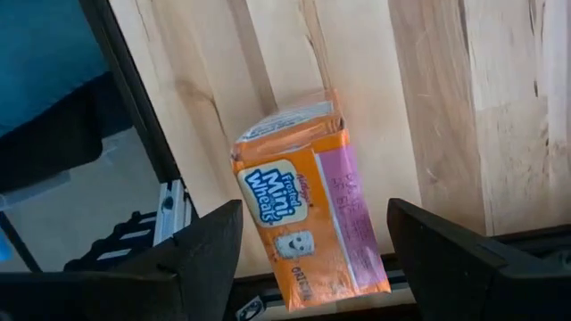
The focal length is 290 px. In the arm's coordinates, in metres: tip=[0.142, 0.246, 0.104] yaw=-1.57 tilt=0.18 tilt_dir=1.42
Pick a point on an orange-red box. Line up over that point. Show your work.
Orange-red box: pixel (308, 214)
Where the gripper would land: (319, 210)
Error right in the image ~ -0.003 m
Error up in the image ~ 0.004 m
Image right, in the arm's axes = (cos(yaw), sin(yaw)) = (cos(-1.57), sin(-1.57)) = (0.001, -1.000)
Image up, in the arm's axes = (-sin(yaw), cos(yaw)) = (1.000, 0.001)
Move = error right * image right + error up * image up = -0.003 * (0.001, -1.000) + 0.004 * (1.000, 0.001) = (0.004, 0.003) m
Goal = tip + move = (0.142, 0.246) + (0.004, 0.003) = (0.146, 0.249) m
Length of the move = sqrt(0.004**2 + 0.003**2) = 0.005 m
Lined up to begin with (within 0.02 m)? 0.005 < 0.02, so yes
